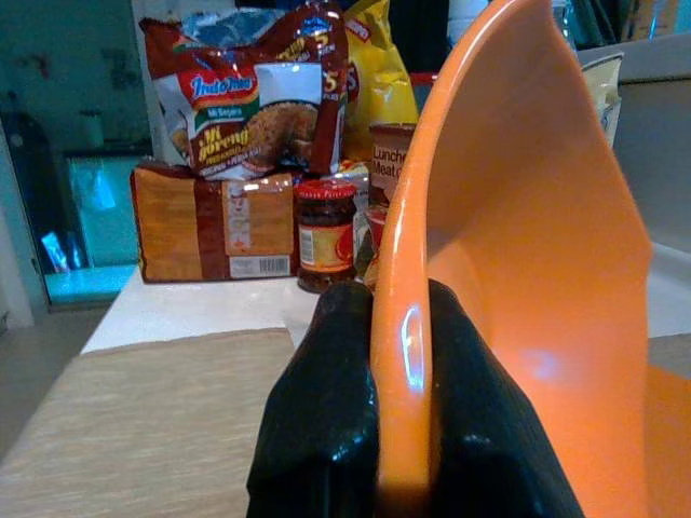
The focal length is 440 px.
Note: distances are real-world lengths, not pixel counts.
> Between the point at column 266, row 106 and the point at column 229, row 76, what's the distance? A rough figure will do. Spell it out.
forty-three millimetres
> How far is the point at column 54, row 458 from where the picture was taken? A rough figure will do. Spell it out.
two hundred thirty-three millimetres
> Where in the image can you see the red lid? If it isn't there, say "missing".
column 325, row 190
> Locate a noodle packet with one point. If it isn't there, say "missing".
column 255, row 97
